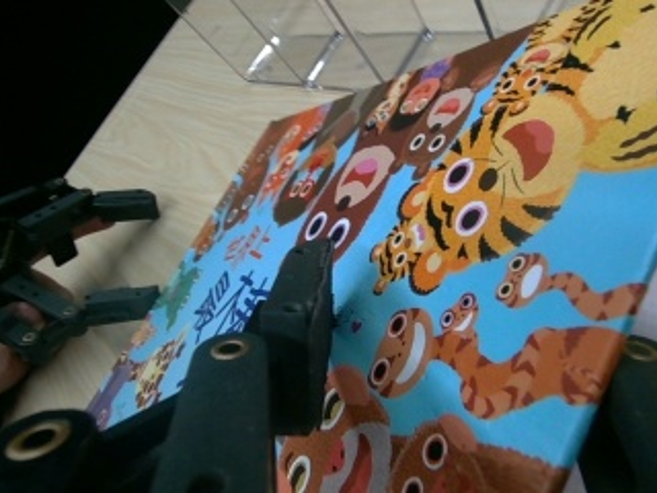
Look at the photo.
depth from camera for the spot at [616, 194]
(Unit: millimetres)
From the lens, the spot at [616, 194] is about 64 millimetres away.

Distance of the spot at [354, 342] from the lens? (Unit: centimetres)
The spot at [354, 342] is at a depth of 9.6 centimetres.

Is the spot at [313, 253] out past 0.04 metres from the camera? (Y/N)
Y

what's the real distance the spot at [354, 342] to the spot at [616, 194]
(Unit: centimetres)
The spot at [354, 342] and the spot at [616, 194] sit about 5.8 centimetres from each other.

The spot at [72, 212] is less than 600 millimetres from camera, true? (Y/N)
Y

